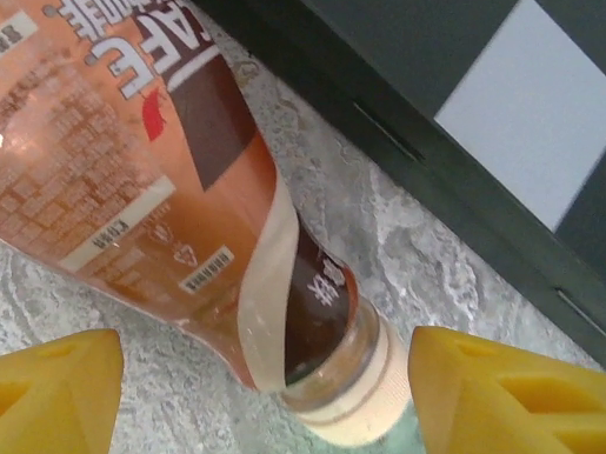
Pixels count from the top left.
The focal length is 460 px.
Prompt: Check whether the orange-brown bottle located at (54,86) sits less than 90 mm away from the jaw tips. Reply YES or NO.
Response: YES

